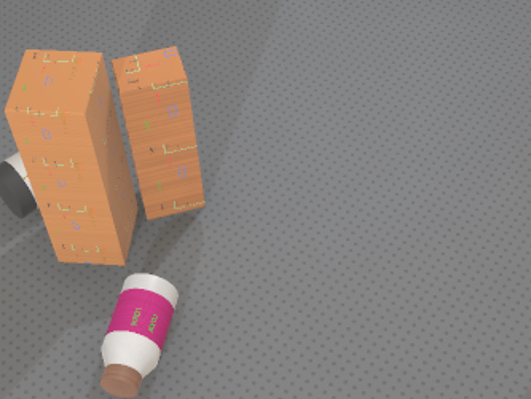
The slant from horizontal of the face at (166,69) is 0 degrees.
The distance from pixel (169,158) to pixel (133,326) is 15.3 cm.
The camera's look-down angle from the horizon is 51 degrees.
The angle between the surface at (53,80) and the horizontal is 0 degrees.
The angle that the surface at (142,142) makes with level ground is 90 degrees.
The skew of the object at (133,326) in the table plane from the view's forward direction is 15 degrees.
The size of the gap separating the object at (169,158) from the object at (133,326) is 8.6 cm.
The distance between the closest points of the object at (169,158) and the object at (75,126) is 0.5 cm.
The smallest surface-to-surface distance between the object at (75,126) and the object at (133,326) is 3.7 cm.
